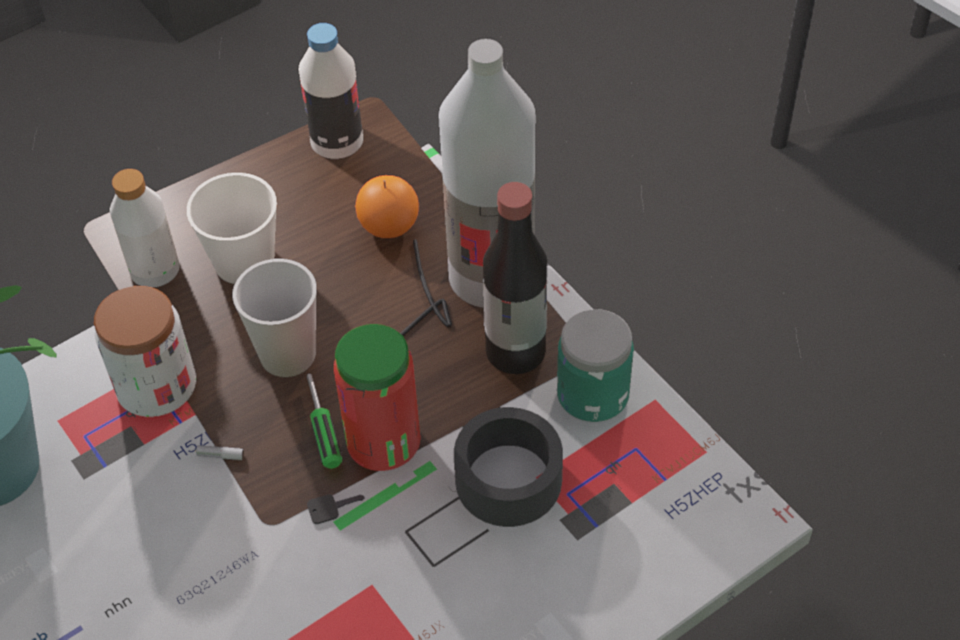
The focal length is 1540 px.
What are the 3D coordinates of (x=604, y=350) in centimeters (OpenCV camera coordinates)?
(11.4, 2.8, 140.9)

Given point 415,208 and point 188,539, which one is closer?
point 188,539

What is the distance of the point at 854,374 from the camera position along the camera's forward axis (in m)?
2.283

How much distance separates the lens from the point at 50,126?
8.636 ft

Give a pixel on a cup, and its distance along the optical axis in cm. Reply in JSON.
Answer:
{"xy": [234, 217], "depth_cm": 160.2}

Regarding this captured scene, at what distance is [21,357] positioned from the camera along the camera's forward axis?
2.337 metres

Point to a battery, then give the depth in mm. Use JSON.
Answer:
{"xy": [220, 452], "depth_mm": 1454}

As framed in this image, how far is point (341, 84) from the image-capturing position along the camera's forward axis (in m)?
1.611

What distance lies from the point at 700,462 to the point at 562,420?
137mm

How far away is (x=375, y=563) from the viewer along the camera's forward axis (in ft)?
4.564

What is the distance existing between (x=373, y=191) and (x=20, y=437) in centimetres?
43.7

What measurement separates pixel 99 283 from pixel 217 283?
893mm

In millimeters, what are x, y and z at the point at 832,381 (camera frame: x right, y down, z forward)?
(522, 91, 2276)

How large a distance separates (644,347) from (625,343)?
0.916 m

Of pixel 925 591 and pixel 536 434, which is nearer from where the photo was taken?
pixel 536 434

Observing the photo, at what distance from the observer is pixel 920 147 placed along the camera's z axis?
8.387ft

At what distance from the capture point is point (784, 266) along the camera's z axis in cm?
241.0

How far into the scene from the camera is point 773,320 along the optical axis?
2.347m

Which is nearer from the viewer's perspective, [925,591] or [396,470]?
[396,470]
